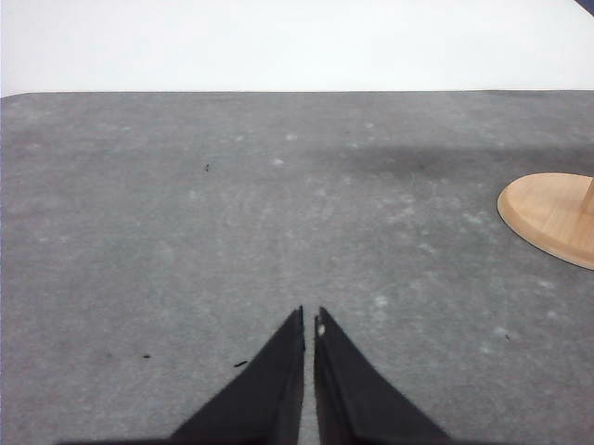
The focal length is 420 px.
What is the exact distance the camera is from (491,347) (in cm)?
26.2

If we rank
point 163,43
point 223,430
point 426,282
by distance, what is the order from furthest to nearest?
point 163,43
point 426,282
point 223,430

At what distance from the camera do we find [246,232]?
14.20 inches

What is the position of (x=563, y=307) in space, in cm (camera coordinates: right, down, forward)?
(17.5, 5.9, 29.2)

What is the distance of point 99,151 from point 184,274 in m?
0.263

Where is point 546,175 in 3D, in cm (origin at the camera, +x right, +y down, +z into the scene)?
(24.2, -4.7, 43.4)

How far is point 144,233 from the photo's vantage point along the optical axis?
0.356 m

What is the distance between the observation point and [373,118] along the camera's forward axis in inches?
23.84

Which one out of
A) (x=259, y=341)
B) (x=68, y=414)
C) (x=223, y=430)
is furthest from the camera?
(x=259, y=341)

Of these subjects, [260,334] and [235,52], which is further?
[235,52]

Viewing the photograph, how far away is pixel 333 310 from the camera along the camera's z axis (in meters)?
0.285

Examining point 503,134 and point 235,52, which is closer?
point 503,134

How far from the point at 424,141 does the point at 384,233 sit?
0.731 ft

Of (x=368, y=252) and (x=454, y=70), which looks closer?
(x=368, y=252)

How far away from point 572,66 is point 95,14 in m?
0.771

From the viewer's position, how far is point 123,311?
0.921 feet

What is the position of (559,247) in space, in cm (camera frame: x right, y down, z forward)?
(19.9, 2.0, 33.8)

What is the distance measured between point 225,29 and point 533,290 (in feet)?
1.863

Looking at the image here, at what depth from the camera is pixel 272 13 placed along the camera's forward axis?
644mm

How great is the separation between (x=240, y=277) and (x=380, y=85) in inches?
20.33

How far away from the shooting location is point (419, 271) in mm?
321

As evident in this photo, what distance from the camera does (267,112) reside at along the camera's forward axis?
2.024ft

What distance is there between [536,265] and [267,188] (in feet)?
0.816
